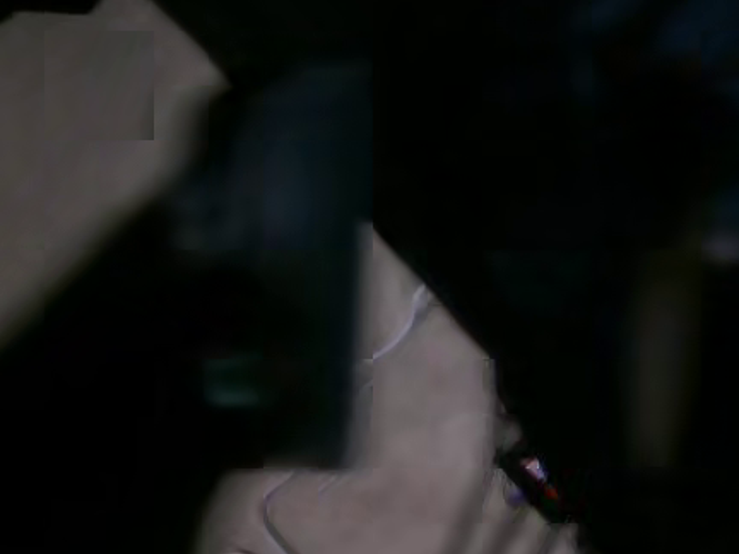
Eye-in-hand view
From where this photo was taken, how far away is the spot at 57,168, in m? I'd estimate 1.326m.
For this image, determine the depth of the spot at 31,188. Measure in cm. Its depth is about 136.0cm.
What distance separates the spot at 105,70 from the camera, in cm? Estimated at 124.1cm.
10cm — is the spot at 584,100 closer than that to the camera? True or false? False.
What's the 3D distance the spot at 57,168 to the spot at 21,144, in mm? Best guess: 68mm.
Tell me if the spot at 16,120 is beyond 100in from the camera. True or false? False.
